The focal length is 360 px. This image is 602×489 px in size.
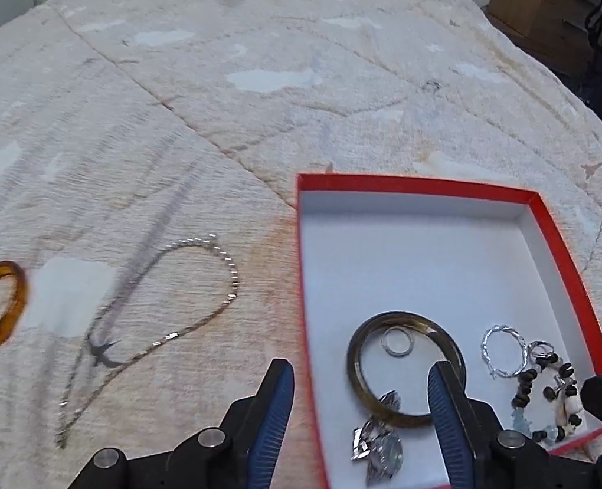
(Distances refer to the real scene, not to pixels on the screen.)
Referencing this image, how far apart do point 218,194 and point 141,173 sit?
8.1 cm

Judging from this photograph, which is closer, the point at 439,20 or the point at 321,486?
the point at 321,486

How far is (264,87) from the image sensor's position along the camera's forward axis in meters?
0.41

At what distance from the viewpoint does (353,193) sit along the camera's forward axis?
260mm

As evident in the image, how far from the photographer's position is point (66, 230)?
0.838 feet

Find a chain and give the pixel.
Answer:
[211,311]

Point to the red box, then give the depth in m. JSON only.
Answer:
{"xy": [561, 254], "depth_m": 0.234}

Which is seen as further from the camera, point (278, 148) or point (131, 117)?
point (131, 117)

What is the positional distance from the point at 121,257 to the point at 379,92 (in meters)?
0.35

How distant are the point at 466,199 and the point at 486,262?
5.4 cm

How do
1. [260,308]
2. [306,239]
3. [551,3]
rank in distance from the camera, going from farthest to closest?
[551,3]
[306,239]
[260,308]

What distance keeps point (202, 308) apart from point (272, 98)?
267 mm

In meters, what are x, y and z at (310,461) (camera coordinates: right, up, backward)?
(0.002, -0.115, -0.170)

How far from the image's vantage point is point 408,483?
163 millimetres

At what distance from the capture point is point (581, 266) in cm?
26.3

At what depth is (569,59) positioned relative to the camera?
1.20m

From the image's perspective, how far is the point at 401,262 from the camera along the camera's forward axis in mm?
254

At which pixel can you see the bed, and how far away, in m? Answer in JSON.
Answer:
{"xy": [294, 51], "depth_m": 0.489}

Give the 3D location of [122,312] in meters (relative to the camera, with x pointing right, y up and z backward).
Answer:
(-0.119, -0.041, -0.216)

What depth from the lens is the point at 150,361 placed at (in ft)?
0.65
